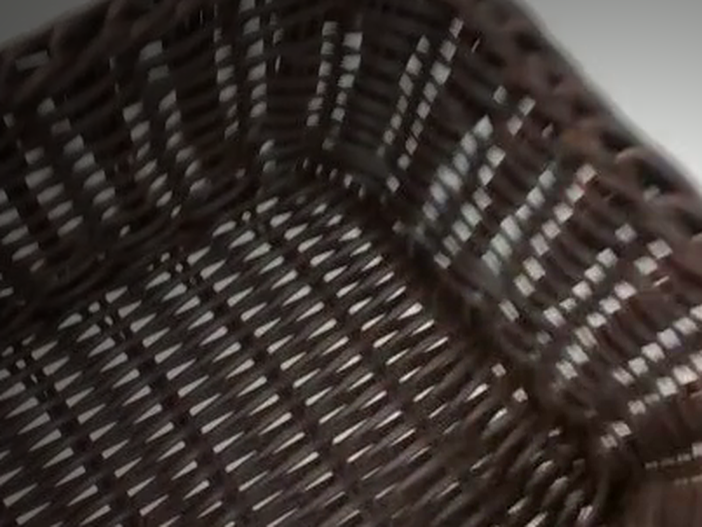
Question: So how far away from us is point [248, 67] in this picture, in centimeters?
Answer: roughly 28.2 cm

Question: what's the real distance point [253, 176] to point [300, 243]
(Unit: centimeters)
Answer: roughly 2.9 cm

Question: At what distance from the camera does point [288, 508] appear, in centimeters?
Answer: roughly 29.3 cm

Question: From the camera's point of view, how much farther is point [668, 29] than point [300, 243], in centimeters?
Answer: roughly 17.4 cm

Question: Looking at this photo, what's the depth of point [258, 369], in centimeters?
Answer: roughly 31.2 cm

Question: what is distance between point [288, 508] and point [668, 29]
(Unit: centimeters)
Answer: roughly 32.2 cm

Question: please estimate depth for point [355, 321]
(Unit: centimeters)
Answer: roughly 32.3 cm

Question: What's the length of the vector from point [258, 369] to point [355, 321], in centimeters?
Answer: roughly 3.4 cm

